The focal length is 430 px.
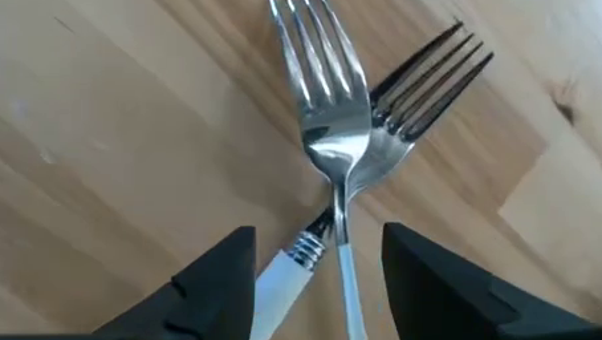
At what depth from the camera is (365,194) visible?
146 millimetres

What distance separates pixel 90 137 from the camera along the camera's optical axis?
0.118 meters

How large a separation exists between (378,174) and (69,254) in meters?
0.098

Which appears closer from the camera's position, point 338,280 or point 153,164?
point 153,164

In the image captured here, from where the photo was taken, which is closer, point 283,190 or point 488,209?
point 283,190

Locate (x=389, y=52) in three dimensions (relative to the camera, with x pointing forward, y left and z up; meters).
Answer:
(0.142, -0.029, 0.038)

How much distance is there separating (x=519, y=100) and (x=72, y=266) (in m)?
0.160

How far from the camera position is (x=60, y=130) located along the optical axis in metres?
0.116

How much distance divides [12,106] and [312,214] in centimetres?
9.2

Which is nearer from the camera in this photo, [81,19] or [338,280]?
[81,19]

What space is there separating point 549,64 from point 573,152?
36 mm

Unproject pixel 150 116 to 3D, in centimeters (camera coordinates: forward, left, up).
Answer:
(12.2, 4.4, 1.6)

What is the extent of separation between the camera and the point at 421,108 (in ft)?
0.486

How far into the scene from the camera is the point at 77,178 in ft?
0.389

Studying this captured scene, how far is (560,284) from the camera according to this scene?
6.94 inches

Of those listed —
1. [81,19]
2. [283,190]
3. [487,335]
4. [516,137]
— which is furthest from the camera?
[516,137]

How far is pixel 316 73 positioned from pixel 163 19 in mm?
47

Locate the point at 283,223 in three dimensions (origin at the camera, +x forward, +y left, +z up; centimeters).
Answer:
(13.8, 0.6, -1.7)

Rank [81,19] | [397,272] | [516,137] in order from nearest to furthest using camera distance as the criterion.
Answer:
[397,272], [81,19], [516,137]

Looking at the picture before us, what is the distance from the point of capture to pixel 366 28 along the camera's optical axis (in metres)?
0.139

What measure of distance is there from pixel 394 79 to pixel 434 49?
18 millimetres

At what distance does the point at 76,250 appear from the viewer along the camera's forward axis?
0.121 meters

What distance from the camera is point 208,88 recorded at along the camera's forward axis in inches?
4.98
